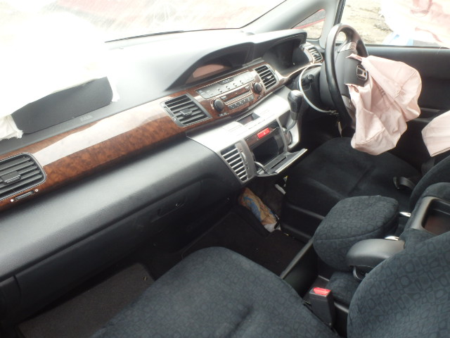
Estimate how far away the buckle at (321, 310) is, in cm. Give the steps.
Edge pixels: (322, 288), (328, 326)
Physical span ≈ 8.6 cm
Span in pixels = sqrt((328 - 322)^2 + (326 - 288)^2) = 38 px
Focal length ≈ 360 px
Depth = focal length * physical span / span in pixels = 360 * 8.6 / 38 = 81.5 cm
